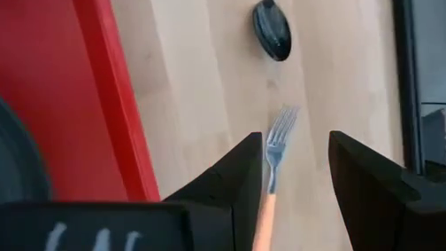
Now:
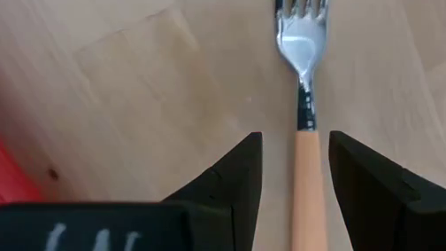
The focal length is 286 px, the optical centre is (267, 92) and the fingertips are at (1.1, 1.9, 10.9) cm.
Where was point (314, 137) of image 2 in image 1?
[273, 197]
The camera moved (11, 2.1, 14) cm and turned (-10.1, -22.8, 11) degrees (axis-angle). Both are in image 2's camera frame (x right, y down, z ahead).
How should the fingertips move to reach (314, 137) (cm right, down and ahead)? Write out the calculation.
Match in image 1: (273, 197)
Lens distortion: small
Without the rotation = (273, 197) rotated by (10.1, 22.8, -11) degrees = (408, 136)
Shift in x = 408 - 314 = 94 px
Pixels from centre = 408 - 267 = 141 px
Depth = (focal length × move right - pixels from centre × move ahead) / shift = (286 × 11 - 141 × 14) / 94 = (3146 - 1974) / 94 = 1172 / 94 = 12.5 cm
Right of the camera = (x - centre x) × depth / focal length = (314 - 267) × 12.5 / 286 = 2.1 cm
Down from the camera = (y - centre y) × depth / focal length = (137 - 92) × 12.5 / 286 = 2.0 cm
Offset = (right, down, depth) - fingertips = (2.1, 2.0, 12.5) - (1.1, 1.9, 10.9) = (1.0, 0.1, 1.6) cm
Between the fingers? no
